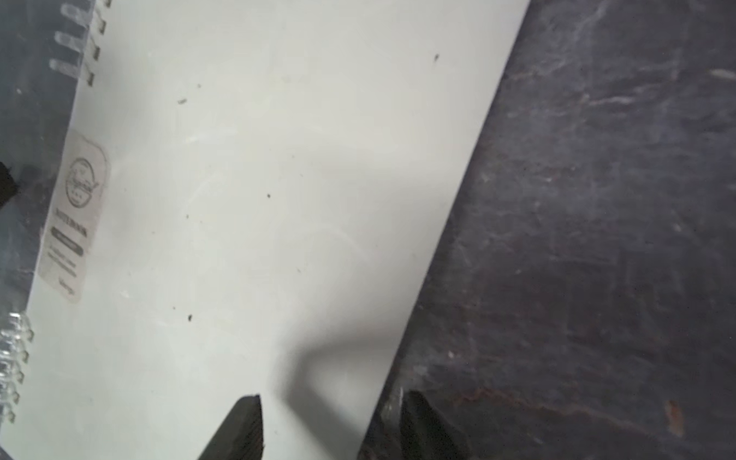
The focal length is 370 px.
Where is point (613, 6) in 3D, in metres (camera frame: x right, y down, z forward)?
(0.057, -0.049, 0.091)

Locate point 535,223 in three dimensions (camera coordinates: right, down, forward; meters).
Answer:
(0.041, -0.002, 0.095)

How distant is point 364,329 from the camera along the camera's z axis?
0.108 m

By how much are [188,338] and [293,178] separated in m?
0.066

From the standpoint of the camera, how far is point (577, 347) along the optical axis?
9.3 centimetres

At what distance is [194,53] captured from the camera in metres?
0.123

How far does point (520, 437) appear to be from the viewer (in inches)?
3.81

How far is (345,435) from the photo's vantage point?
4.33 inches

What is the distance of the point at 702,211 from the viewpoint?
87mm

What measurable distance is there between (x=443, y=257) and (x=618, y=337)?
4.2 cm

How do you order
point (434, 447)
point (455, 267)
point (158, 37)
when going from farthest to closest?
point (158, 37)
point (455, 267)
point (434, 447)

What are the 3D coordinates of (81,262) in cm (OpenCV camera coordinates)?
(-11.8, 1.2, 14.0)

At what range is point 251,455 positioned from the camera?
0.086 metres

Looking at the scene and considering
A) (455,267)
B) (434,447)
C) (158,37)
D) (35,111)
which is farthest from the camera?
(35,111)

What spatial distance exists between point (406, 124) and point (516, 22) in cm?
3.5

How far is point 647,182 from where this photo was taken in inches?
3.51

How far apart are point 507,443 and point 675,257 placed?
0.056m

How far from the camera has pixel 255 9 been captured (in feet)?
0.378

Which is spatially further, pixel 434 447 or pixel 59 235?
pixel 59 235

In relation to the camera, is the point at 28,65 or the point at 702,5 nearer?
the point at 702,5

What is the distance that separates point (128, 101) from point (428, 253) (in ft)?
0.411

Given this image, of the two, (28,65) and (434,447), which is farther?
(28,65)
